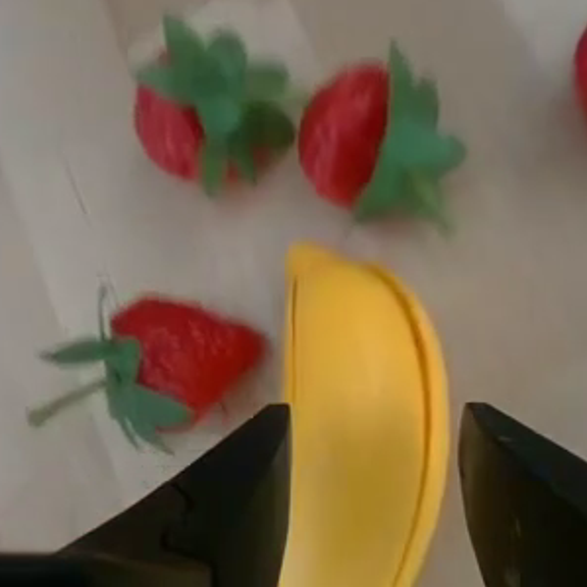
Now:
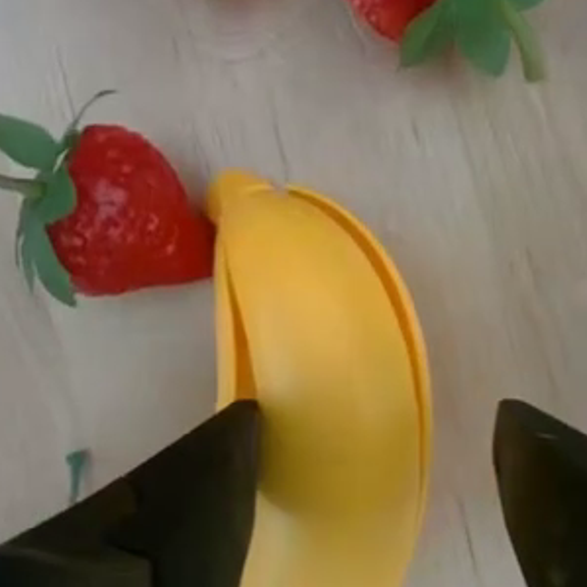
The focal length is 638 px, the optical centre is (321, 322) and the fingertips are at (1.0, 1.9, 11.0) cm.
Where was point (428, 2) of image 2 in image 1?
[367, 179]
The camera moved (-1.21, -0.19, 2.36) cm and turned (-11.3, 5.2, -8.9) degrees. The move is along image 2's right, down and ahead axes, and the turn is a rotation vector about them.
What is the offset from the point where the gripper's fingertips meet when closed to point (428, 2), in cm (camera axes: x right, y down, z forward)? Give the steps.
Match in image 1: (367, 179)
Lens distortion: small
With the camera's turn undone = (367, 179) rotated by (11.3, -5.2, 8.9) degrees = (343, 45)
Parallax in x = 343 - 428 = -85 px
Pixels from centre = 343 - 321 = 22 px
Depth = (focal length * move right - pixels from centre * move ahead) / parallax = (638 * (-1.21) - 22 * 2.36) / (-85) = (-771.98 - 51.92) / (-85) = -823.9 / (-85) = 9.7 cm
Right of the camera = (x - centre x) * depth / focal length = (428 - 321) * 9.7 / 638 = 1.6 cm
Down from the camera = (y - centre y) * depth / focal length = (2 - 322) * 9.7 / 638 = -4.9 cm
From the fingertips = (right, down, depth) - fingertips = (1.6, -4.9, 9.7) - (1.0, 1.9, 11.0) = (0.6, -6.8, -1.3) cm
If I closed now, would that point be between the fingertips? no
